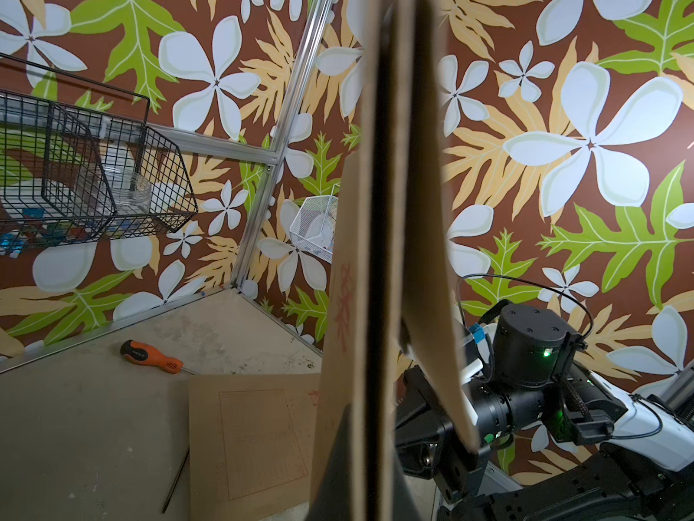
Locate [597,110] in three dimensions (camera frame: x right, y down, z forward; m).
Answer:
(0.461, -0.257, 0.502)

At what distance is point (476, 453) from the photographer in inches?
9.40

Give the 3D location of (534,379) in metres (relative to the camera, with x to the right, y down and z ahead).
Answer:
(0.181, 0.108, 0.272)

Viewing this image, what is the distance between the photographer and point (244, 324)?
79.3 centimetres

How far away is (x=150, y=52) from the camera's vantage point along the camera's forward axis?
0.471m

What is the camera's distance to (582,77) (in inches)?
19.77

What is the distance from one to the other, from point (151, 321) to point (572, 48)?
0.997 metres

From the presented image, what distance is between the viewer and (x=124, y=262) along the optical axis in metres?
0.620

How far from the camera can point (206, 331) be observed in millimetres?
724

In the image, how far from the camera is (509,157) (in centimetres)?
57.7

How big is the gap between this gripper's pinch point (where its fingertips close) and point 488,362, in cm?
25.3

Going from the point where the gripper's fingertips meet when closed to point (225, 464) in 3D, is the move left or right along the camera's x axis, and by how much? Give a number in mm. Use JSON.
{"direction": "left", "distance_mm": 199}

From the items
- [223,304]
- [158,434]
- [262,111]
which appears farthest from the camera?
[223,304]

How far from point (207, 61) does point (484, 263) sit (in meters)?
0.670

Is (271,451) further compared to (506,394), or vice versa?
(271,451)

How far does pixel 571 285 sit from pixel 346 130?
60.6 centimetres

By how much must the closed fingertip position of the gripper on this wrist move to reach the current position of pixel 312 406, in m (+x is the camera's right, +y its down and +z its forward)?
(-0.080, 0.252, 0.560)

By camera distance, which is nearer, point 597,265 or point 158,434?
point 158,434

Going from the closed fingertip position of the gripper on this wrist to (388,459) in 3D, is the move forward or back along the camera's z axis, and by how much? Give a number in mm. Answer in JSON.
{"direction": "back", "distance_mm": 25}

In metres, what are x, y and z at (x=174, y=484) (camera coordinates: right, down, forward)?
(-0.251, 0.307, 0.449)

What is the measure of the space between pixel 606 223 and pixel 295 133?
29.15 inches

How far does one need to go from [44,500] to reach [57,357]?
0.762 feet

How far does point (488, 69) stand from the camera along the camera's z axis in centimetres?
56.6

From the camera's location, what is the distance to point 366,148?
2.48 inches

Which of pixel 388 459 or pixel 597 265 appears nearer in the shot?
pixel 388 459

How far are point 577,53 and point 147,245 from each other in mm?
912

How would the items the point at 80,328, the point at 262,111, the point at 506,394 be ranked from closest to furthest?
the point at 506,394
the point at 80,328
the point at 262,111
